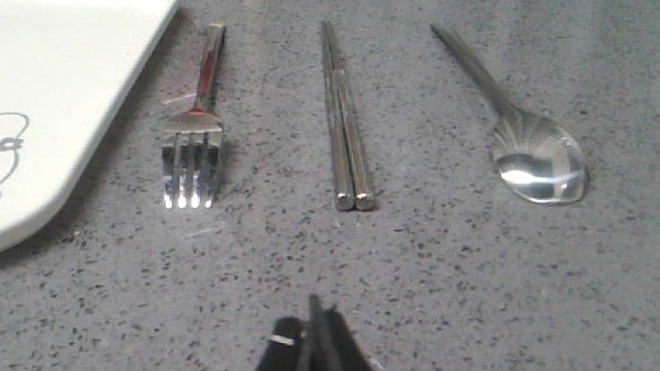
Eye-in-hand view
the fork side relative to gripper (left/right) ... left
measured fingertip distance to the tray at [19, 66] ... 11 in
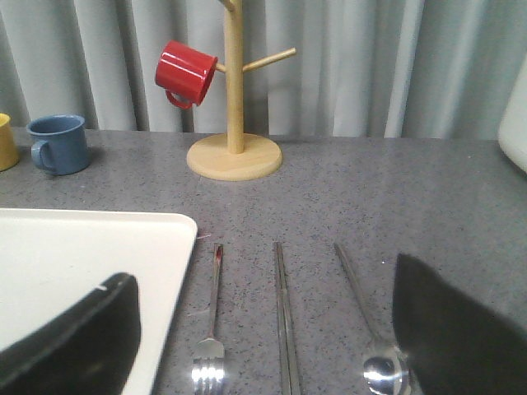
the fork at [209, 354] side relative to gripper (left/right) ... left
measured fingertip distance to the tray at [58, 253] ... 15 in
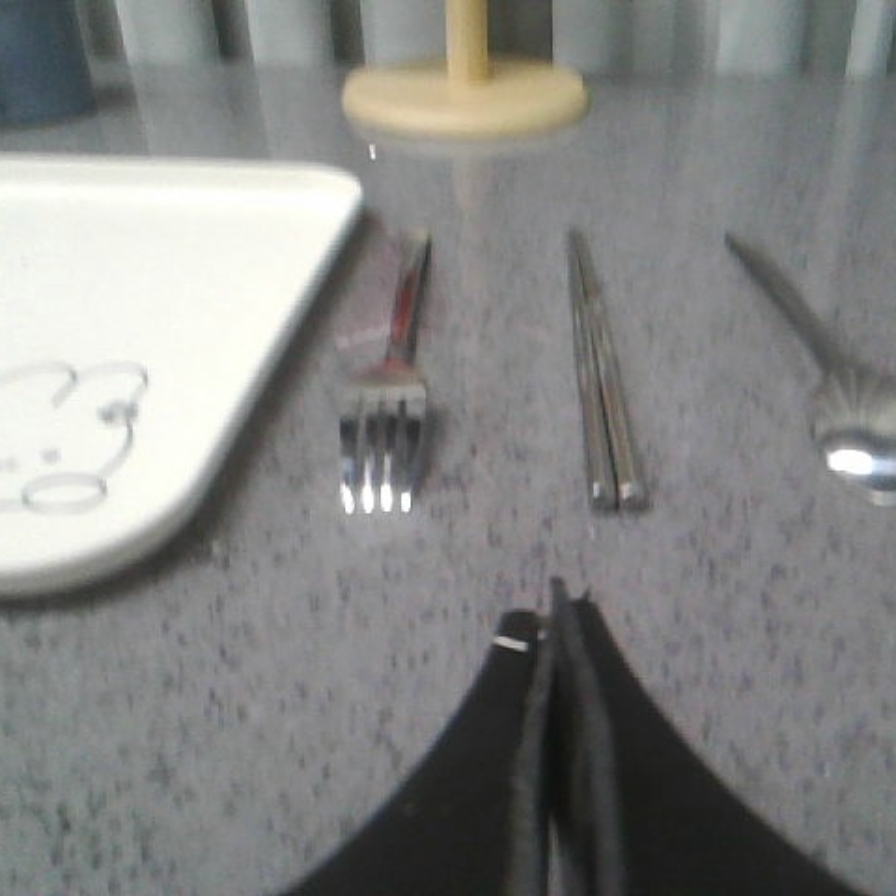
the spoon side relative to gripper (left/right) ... right
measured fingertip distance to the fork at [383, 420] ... 6 in
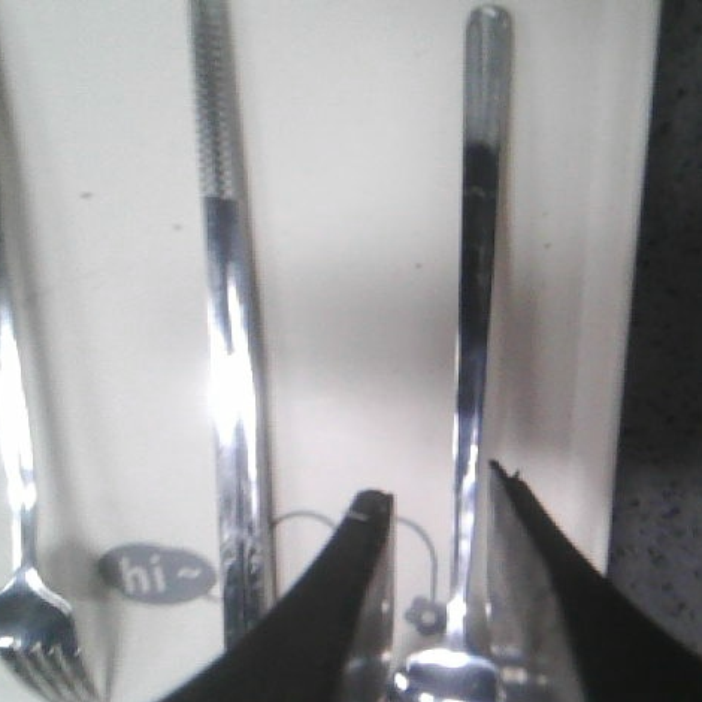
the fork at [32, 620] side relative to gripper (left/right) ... left
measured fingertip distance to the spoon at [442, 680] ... 3 in
